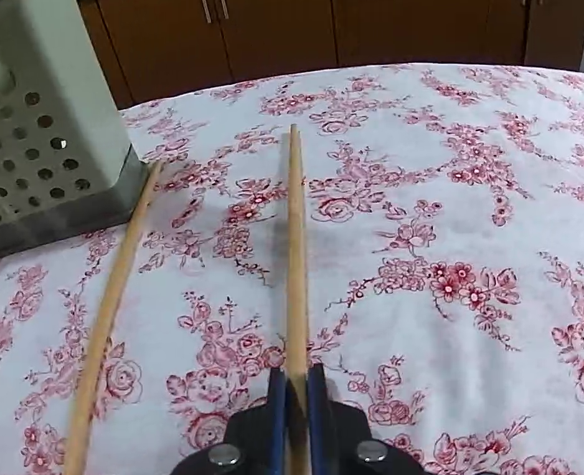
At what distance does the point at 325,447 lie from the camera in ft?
0.25

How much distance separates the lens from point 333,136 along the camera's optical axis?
23.6 cm

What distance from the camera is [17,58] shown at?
12.5 cm

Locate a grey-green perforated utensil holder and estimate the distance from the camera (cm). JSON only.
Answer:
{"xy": [11, 141], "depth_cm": 15.6}

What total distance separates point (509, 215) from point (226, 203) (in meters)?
0.15

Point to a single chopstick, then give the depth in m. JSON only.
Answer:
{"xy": [296, 252], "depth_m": 0.169}

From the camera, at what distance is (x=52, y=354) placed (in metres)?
0.15

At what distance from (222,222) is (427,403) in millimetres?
129

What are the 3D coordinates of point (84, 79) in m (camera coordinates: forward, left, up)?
(0.165, 0.105, 0.085)

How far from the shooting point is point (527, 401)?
108mm

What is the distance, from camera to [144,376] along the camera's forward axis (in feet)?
0.45

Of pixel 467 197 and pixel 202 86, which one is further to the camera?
pixel 202 86

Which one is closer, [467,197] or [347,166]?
[467,197]

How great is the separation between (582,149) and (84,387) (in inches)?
12.90

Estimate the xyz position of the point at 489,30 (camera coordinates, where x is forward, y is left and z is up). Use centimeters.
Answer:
(121.0, -76.4, 84.5)

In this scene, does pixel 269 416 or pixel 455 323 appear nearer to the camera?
pixel 269 416

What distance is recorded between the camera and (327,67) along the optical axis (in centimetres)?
132.0

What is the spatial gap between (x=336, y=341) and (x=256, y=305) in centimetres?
3.7

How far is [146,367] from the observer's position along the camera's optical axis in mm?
140
